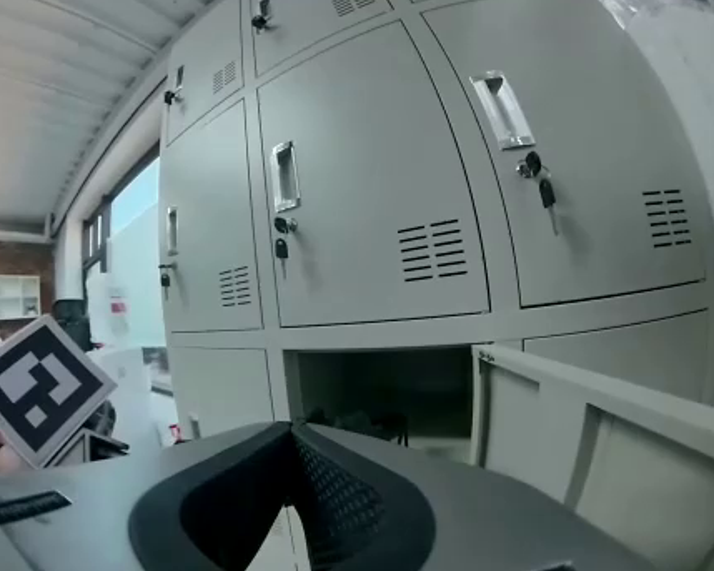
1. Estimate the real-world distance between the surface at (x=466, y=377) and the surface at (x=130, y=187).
320.3 cm
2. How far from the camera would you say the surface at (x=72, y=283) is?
204.4 cm
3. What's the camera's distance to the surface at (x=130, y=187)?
188.6 cm
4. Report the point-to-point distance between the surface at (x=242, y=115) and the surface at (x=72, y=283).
400.1 cm
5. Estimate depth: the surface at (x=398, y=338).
28.5 cm
